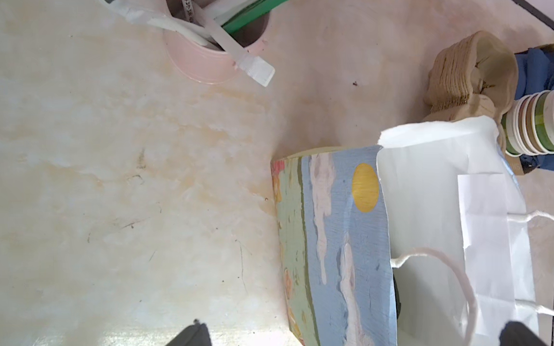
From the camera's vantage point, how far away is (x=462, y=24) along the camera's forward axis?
0.539 meters

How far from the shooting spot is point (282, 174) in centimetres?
38.5

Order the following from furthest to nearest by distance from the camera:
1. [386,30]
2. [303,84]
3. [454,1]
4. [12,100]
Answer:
1. [454,1]
2. [386,30]
3. [303,84]
4. [12,100]

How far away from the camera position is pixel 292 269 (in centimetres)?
35.8

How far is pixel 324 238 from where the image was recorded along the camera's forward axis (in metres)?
0.260

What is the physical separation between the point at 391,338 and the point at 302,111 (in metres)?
0.321

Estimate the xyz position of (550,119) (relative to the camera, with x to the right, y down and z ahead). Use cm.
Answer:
(36.6, -6.7, 36.0)

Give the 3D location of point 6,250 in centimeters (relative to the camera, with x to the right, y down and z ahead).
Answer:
(-24.0, 6.6, 36.9)

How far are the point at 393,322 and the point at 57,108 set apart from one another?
0.371 metres

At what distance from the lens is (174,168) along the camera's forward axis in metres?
0.406

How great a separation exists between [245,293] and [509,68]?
1.583 feet

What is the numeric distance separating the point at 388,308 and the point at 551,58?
0.645 metres

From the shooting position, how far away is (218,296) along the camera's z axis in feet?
1.366

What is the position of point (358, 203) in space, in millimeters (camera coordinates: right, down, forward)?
(54, 19, 204)

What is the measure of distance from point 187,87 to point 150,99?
4.0 cm

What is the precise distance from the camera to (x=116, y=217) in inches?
15.40

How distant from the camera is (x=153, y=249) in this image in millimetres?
400

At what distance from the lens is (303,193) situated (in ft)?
1.009

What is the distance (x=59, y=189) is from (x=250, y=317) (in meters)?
0.241

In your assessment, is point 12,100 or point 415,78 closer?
point 12,100

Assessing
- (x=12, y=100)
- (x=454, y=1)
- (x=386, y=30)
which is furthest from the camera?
(x=454, y=1)

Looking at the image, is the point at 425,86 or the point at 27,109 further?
the point at 425,86
